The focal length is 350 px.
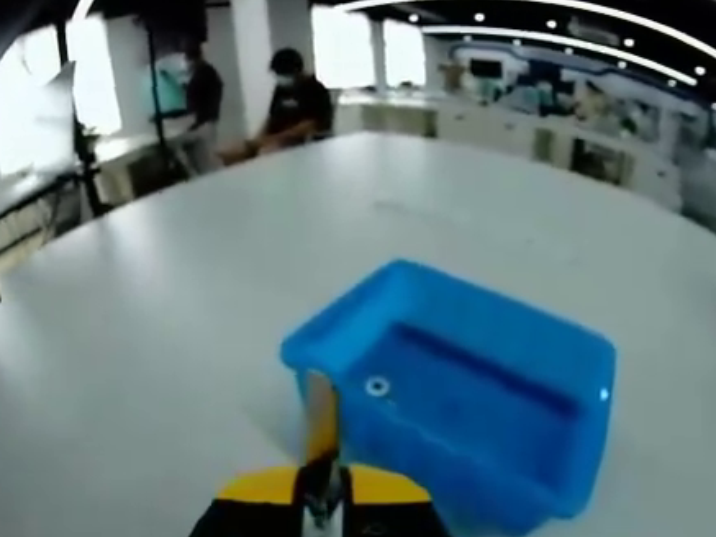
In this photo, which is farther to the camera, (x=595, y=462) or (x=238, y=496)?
(x=595, y=462)

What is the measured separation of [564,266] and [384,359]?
0.26 metres

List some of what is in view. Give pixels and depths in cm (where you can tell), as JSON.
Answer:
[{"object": "tweezers", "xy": [320, 436]}, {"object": "container", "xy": [464, 387], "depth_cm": 21.5}]

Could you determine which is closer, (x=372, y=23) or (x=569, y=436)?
(x=569, y=436)

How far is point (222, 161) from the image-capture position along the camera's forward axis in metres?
2.06

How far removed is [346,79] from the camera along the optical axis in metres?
4.53

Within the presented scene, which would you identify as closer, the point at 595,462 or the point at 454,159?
the point at 595,462

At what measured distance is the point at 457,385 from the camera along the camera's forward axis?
8.54 inches

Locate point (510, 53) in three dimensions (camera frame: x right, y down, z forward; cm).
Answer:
(239.3, -328.9, 419.3)

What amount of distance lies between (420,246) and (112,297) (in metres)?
0.35

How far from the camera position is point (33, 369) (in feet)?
0.68

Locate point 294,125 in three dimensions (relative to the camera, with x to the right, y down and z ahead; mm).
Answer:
(-370, -881, 1972)

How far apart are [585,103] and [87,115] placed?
19.977 ft

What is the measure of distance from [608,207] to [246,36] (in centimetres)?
377.2

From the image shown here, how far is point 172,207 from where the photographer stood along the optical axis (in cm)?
54.9

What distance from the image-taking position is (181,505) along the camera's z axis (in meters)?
0.14

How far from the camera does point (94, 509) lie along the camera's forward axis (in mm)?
120

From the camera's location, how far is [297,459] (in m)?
0.17
